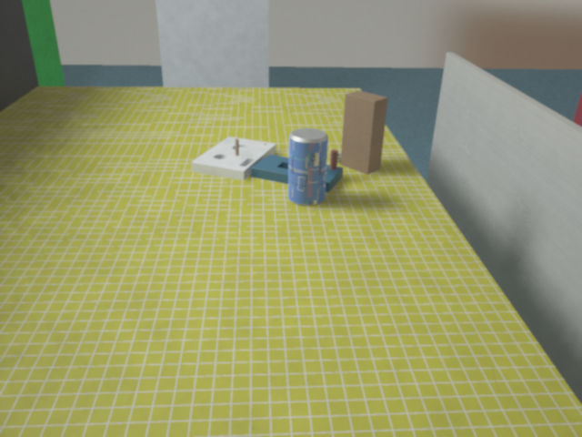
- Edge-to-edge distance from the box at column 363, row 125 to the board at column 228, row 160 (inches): 6
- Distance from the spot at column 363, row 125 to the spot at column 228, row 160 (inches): 11
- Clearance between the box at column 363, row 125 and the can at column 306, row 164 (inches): 5
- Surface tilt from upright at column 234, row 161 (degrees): 90
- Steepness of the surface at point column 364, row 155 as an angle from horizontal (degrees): 90
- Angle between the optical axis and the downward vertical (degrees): 62
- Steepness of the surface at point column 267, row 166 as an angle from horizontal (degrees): 2
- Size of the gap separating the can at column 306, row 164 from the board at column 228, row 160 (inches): 4
